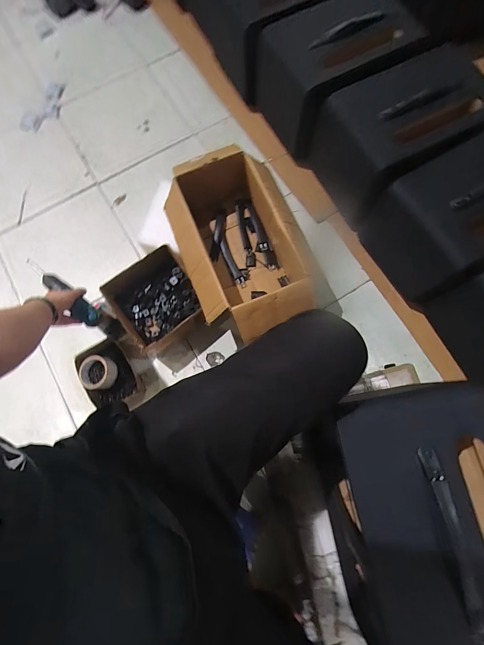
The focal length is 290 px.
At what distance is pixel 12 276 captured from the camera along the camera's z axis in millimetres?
1002

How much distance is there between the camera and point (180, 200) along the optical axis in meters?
0.814

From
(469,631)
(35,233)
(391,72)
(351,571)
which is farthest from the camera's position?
(35,233)

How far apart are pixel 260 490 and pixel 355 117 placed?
3.707 ft

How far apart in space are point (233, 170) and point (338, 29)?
528 mm

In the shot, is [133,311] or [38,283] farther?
[38,283]

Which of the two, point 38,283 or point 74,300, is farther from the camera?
point 38,283

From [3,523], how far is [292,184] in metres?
1.191

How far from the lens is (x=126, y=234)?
95.6 cm

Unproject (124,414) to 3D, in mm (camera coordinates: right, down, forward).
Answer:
(-169, 133, 421)

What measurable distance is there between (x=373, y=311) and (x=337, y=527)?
1.859 ft

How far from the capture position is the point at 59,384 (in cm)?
88.4

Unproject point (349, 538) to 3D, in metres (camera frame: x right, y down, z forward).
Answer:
(0.231, 0.463, 0.627)

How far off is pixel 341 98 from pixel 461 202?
1.458 ft

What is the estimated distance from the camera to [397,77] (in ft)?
2.804

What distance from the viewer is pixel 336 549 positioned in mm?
651

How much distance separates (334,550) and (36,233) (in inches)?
49.16

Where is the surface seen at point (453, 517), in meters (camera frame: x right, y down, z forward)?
(0.314, 0.288, 0.433)

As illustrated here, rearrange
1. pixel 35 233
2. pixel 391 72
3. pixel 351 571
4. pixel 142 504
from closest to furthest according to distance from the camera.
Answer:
pixel 142 504 < pixel 351 571 < pixel 391 72 < pixel 35 233

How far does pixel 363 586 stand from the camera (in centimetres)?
58.5

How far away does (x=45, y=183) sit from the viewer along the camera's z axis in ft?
3.471

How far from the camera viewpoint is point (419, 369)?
0.859m

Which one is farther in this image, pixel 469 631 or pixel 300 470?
pixel 300 470
